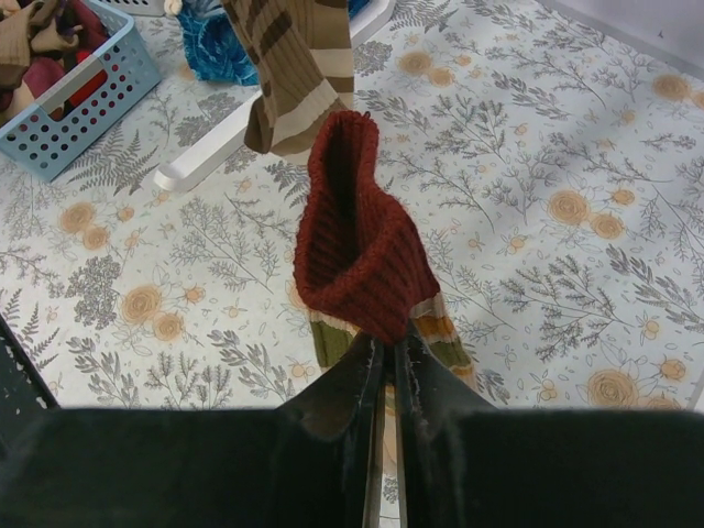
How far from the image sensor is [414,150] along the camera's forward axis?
0.517m

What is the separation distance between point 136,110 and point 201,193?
0.170m

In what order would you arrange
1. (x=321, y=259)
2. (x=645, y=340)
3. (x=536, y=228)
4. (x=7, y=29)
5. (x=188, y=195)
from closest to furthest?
1. (x=321, y=259)
2. (x=645, y=340)
3. (x=536, y=228)
4. (x=188, y=195)
5. (x=7, y=29)

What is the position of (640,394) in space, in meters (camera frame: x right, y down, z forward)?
(0.236, 0.107, 0.367)

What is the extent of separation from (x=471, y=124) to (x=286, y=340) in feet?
1.001

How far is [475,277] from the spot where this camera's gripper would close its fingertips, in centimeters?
30.8

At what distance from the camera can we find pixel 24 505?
0.106ft

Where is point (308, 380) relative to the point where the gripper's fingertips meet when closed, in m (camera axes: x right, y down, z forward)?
(-0.050, 0.082, 0.274)

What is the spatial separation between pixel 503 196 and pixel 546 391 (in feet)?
0.646

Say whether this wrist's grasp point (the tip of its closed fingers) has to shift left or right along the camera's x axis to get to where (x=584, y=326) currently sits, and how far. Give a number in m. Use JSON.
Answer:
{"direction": "right", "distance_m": 0.192}

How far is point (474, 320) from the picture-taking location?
1.377ft

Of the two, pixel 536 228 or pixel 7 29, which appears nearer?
pixel 536 228

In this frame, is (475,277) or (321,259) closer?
(321,259)

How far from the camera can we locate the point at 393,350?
0.115 metres

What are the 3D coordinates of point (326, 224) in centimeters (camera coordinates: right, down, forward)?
(-0.6, -0.9, 11.6)

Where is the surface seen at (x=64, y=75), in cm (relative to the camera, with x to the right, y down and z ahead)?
(-32.4, -21.4, 56.6)

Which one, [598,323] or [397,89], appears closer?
[598,323]

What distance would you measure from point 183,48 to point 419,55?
31.7 centimetres

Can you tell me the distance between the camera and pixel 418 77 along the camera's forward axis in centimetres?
56.4

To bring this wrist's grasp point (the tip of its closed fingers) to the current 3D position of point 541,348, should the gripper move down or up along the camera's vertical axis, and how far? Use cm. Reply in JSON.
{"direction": "down", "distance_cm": 5.3}

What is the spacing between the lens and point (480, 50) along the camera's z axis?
1.864ft

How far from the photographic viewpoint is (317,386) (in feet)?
0.302

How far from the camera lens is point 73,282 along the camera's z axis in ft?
1.685

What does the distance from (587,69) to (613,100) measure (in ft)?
0.173

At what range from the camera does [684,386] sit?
0.364 meters

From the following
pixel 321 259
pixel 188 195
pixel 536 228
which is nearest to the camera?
pixel 321 259

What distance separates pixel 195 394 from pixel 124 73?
0.393 meters
